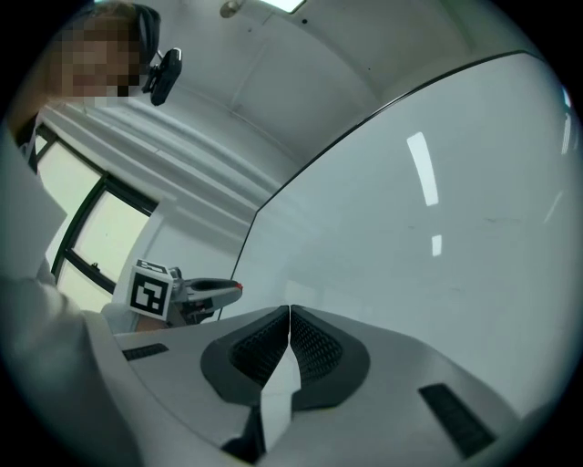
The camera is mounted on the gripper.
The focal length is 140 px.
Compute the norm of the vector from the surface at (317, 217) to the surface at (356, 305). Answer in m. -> 0.165 m
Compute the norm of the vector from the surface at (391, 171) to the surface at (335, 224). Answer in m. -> 0.111 m
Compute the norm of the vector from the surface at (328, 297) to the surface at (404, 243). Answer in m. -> 0.102 m
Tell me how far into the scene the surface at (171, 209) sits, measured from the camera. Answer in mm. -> 946 mm
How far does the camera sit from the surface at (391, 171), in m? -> 0.155 m
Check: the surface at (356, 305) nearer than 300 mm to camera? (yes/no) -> yes
